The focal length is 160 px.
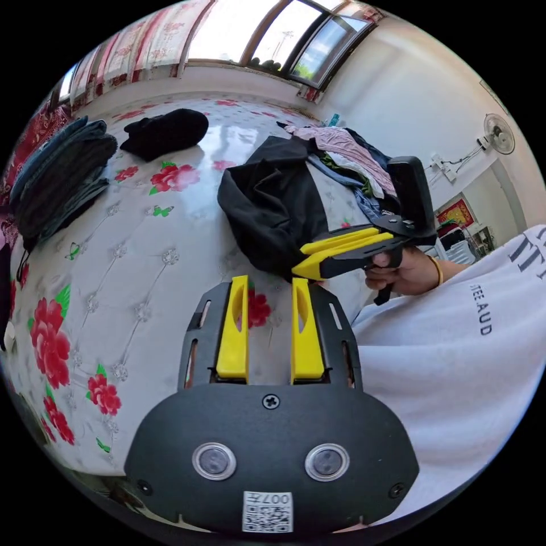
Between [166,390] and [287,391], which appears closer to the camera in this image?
[287,391]

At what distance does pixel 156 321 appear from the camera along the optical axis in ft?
0.79

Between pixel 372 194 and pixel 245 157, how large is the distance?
0.66 metres

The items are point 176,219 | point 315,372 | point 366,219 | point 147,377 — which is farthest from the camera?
point 366,219

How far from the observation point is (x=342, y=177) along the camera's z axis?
2.403 ft

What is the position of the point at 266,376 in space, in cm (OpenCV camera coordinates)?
(-1.4, 18.1, 26.0)

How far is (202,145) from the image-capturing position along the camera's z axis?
0.49 metres

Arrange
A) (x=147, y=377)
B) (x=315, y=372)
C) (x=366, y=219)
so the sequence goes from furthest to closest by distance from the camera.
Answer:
(x=366, y=219)
(x=147, y=377)
(x=315, y=372)

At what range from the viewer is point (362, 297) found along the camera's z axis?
0.45m

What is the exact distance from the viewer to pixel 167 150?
0.40 metres

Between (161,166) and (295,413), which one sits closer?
(295,413)

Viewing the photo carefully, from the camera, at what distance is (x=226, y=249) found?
0.35m

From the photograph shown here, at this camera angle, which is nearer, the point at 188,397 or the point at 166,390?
the point at 188,397

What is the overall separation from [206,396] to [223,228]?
37.6 centimetres

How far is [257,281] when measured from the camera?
0.33m

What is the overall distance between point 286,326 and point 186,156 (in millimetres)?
660

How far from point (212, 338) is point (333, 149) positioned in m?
1.16

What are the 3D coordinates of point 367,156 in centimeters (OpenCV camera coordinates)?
(60.5, -78.0, 75.6)

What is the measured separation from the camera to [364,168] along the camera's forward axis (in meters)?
0.74

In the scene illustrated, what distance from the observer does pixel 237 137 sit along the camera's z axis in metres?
0.60

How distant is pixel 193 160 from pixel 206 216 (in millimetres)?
296

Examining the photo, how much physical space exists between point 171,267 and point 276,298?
230mm

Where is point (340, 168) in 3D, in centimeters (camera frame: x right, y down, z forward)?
(37.7, -62.1, 74.4)
